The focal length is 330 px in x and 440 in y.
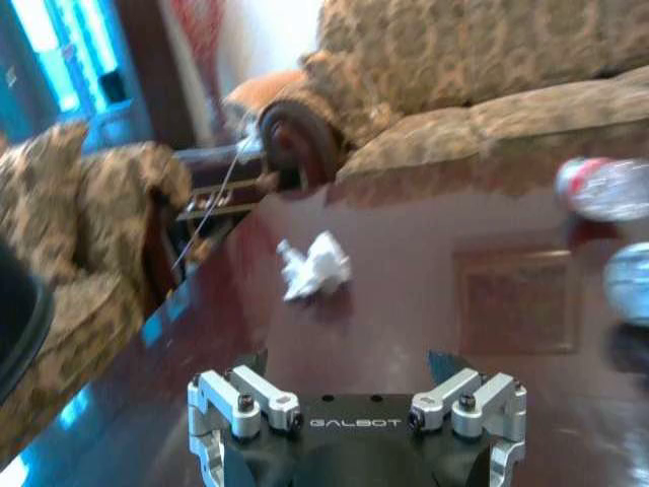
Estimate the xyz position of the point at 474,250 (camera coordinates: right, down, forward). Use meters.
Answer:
(0.212, 0.003, 0.475)

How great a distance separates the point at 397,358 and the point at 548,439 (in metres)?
0.14

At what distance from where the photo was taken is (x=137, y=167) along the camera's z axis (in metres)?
0.98

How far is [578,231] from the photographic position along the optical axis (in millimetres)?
450

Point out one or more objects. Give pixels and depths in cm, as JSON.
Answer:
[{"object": "crumpled white paper", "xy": [316, 266], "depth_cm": 45.0}, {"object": "red-labelled bottle", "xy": [604, 189], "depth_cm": 42.2}]

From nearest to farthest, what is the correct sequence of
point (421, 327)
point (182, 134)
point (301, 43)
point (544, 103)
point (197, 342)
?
1. point (421, 327)
2. point (197, 342)
3. point (544, 103)
4. point (301, 43)
5. point (182, 134)

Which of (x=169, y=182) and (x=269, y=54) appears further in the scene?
(x=269, y=54)

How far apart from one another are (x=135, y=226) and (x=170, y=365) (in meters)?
0.66

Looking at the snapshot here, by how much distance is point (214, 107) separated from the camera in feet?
6.86

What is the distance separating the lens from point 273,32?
203.4 centimetres

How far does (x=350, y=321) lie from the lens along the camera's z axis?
0.41 m

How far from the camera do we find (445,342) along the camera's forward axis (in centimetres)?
34.7

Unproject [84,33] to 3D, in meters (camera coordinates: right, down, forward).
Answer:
(-1.551, -1.021, 2.090)

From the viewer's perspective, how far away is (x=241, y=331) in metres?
0.45

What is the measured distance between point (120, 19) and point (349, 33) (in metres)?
1.34

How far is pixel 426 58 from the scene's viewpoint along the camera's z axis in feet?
5.11

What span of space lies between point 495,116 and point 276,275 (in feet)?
3.40

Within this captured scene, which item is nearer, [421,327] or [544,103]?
[421,327]
